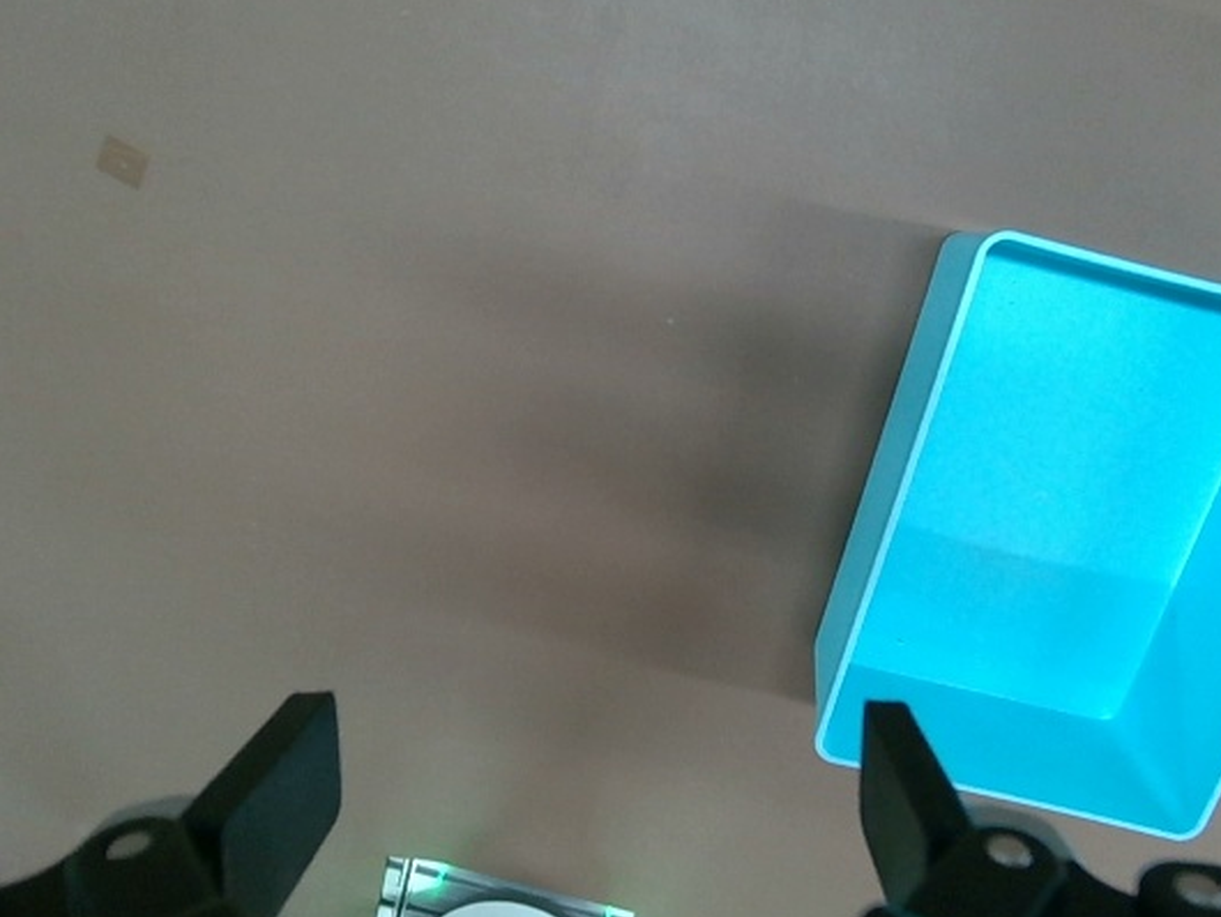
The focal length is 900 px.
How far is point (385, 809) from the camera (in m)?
0.672
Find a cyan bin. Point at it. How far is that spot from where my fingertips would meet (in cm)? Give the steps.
Where the fingertips would meet: at (608, 722), depth ≈ 16.4 cm
Cyan bin: at (892, 510), depth ≈ 47.1 cm
Ahead = object depth − fingertip depth = 47.1 − 16.4 = 30.7 cm
Right of the fingertips ≈ 13.0 cm
Down from the fingertips ≈ 0.0 cm
Distance = √(ahead² + right² + down²) = √(30.7² + 13.0² + 0.0²) = 33.3 cm
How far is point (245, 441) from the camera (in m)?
0.594
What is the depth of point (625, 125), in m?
0.528
